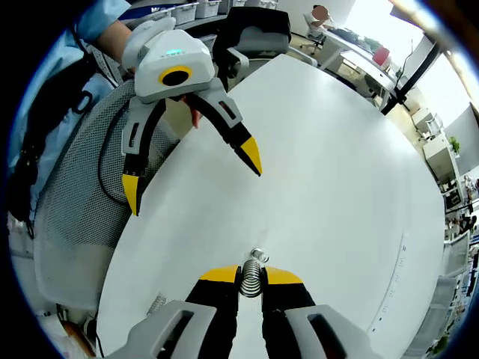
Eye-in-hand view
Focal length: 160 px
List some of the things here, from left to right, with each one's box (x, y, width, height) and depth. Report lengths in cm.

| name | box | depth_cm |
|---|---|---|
| white desk | [97, 55, 347, 303] | 26.4 |
| small metal cylinder | [251, 248, 18, 15] | 21.4 |

